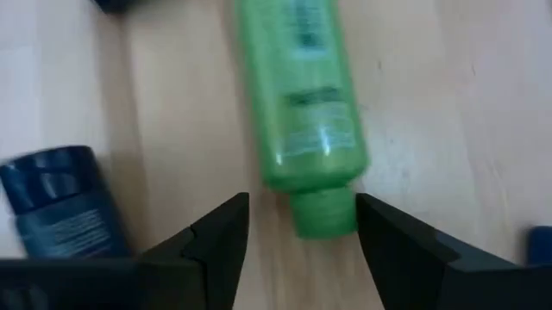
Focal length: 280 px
**Nearer to camera: the surface at <436, 250>, or the surface at <47, 23>?**
The surface at <436, 250>

**Nearer to camera: the surface at <497, 62>, or the surface at <368, 232>?**
The surface at <368, 232>

**Camera-to-surface at <103, 240> range?**
About 9.7 cm

**distance camera the surface at <524, 245>**
About 10.6 cm

**How far away does the surface at <262, 242> sit from the point where this was shot?**
About 11.1 cm

**Let me check the distance from the surface at <368, 232> to the surface at <524, 245>.**
About 6.7 cm

